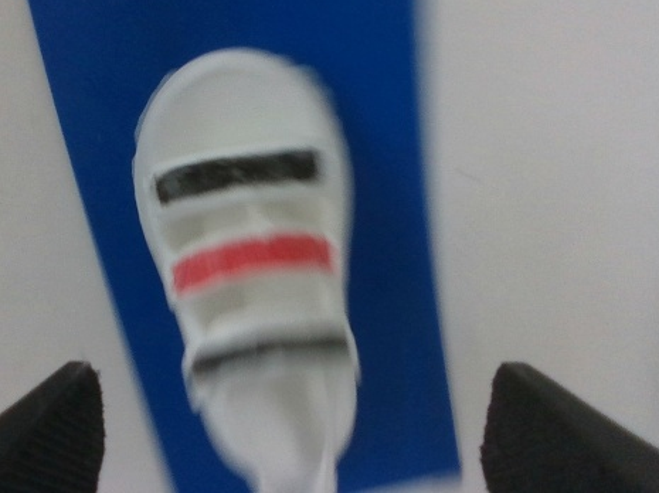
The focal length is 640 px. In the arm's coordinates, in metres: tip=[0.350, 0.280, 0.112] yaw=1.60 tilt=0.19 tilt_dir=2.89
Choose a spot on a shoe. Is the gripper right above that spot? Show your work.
Shoe: at (250, 286)
Spot straight below the gripper: (275, 319)
Error right in the image ≈ -0.007 m
Error up in the image ≈ 0.008 m
Image right, in the arm's axes = (cos(yaw), sin(yaw)) = (cos(1.60), sin(1.60)) = (-0.029, 1.000)
Image up, in the arm's axes = (-sin(yaw), cos(yaw)) = (-1.000, -0.029)
Move = error right * image right + error up * image up = -0.007 * (-0.029, 1.000) + 0.008 * (-1.000, -0.029) = (-0.008, -0.007) m
Target = tip + move = (0.350, 0.280) + (-0.008, -0.007) = (0.342, 0.273) m
Distance to move = sqrt((-0.008)^2 + (-0.007)^2) = 0.011 m
Lined up (within 0.02 m)? 0.011 < 0.02, so yes
